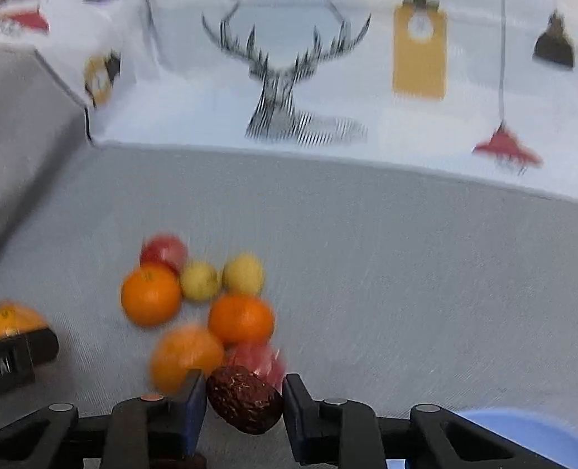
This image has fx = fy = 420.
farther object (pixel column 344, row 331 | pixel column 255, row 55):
pixel column 255, row 55
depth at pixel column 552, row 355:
0.221 metres
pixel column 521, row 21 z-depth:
0.381 metres
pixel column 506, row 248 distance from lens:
0.293 metres
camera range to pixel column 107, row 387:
0.211 metres
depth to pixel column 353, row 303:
0.258 metres
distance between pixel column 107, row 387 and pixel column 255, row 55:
0.397 metres
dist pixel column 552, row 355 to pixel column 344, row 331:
0.139 metres
